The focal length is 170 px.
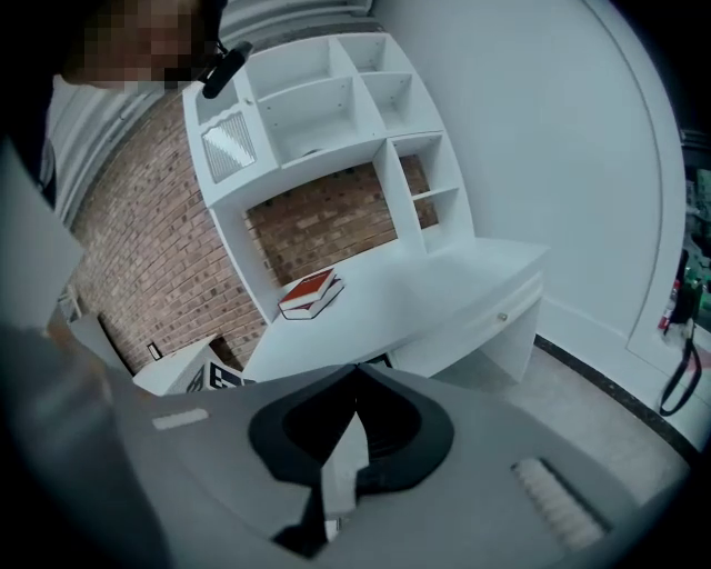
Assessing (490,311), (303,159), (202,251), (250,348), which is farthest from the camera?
(250,348)

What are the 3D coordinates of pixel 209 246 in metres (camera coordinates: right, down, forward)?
(-0.825, -0.189, 0.739)

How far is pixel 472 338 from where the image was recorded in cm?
35.9

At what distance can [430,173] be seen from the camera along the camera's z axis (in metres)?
0.731

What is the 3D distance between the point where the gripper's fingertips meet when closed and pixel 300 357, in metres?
0.320

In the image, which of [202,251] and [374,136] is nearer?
[374,136]

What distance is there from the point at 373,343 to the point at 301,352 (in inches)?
7.37

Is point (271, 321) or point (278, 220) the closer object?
point (271, 321)

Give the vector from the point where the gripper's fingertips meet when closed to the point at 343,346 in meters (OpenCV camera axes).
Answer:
(-0.026, 0.093, 0.249)

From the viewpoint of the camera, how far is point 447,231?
0.815 meters

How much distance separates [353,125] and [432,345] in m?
0.948

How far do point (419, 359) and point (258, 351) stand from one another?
0.463 metres

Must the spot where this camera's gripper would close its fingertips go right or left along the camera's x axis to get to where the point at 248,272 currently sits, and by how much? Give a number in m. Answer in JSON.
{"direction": "left", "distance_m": 0.424}

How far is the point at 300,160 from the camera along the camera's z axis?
1.582ft

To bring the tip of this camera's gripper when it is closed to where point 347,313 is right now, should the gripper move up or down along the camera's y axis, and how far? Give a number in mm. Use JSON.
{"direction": "down", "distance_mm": 47}

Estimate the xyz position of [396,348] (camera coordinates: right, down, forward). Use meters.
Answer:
(0.074, 0.136, 0.317)

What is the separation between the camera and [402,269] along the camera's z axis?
25.63 inches

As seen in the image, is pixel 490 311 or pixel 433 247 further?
pixel 433 247

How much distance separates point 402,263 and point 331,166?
0.520 meters

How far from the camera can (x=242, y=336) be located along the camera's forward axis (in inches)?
35.72

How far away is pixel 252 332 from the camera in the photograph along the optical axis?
2.997ft

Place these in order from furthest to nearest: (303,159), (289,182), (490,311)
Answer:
(289,182)
(303,159)
(490,311)

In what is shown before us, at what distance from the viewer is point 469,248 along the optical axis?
1.959 feet

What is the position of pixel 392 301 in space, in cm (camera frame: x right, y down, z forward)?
(9.4, 5.9, 45.8)

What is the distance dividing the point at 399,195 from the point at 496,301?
52.7 cm

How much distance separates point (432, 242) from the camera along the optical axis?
80.4 cm

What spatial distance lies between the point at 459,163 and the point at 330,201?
2.633 ft
